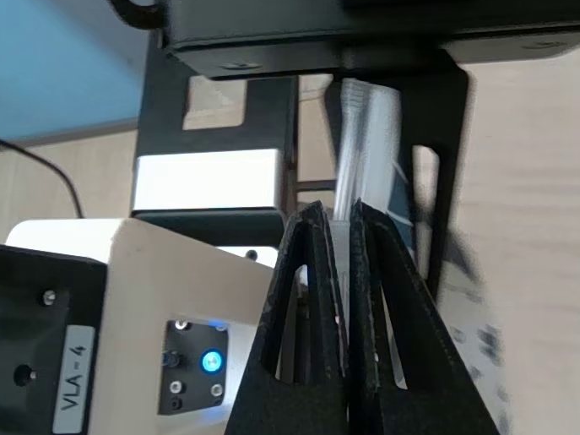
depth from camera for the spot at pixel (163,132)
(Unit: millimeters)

529 mm

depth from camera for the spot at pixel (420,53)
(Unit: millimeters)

155 mm

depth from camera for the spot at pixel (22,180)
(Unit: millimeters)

1681 mm

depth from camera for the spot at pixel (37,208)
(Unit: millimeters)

1616 mm

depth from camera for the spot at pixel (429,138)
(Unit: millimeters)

163 mm

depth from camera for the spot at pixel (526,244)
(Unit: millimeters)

284 mm

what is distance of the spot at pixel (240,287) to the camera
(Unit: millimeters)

372 mm

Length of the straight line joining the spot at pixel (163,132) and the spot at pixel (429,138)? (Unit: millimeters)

406 mm

